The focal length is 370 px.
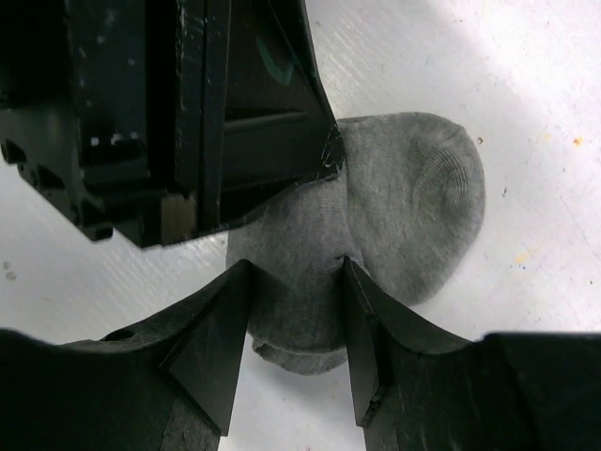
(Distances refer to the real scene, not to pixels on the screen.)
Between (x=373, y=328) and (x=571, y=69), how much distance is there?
153mm

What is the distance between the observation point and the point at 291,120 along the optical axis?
0.105 m

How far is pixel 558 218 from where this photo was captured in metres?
0.162

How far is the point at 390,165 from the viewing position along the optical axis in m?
0.140

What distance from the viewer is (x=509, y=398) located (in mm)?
31

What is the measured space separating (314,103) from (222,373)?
0.274ft

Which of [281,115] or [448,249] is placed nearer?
[281,115]

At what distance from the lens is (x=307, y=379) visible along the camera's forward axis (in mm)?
170

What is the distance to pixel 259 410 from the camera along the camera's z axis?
0.172 m

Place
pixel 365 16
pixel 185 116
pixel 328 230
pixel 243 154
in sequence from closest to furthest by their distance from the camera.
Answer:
1. pixel 185 116
2. pixel 243 154
3. pixel 328 230
4. pixel 365 16

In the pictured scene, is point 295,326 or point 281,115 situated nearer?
point 281,115

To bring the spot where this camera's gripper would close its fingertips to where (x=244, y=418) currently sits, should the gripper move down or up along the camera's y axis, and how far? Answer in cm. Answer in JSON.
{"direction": "down", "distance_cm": 7.3}

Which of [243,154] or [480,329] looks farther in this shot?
[480,329]

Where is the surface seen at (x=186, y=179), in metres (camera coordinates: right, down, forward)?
(-0.021, -0.008, 0.064)

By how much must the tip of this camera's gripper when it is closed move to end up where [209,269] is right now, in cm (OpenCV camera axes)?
(-3.9, 0.2, 1.8)

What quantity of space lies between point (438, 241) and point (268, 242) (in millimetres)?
66

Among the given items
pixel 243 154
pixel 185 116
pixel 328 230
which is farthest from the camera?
pixel 328 230

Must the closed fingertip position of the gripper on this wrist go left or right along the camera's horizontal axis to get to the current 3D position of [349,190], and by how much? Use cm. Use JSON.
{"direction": "right", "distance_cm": 2.1}

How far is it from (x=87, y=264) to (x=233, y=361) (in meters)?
0.095

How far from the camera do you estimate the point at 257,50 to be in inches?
3.43

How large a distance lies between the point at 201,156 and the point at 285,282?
0.075 metres

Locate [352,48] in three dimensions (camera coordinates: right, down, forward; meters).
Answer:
(0.019, -0.075, 0.158)

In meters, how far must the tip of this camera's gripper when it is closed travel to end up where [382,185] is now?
0.048

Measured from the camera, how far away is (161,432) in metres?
0.069

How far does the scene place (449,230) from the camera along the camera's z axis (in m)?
0.140

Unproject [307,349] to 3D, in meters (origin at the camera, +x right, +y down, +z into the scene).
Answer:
(0.000, 0.046, 0.134)

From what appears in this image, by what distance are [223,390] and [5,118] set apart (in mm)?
84
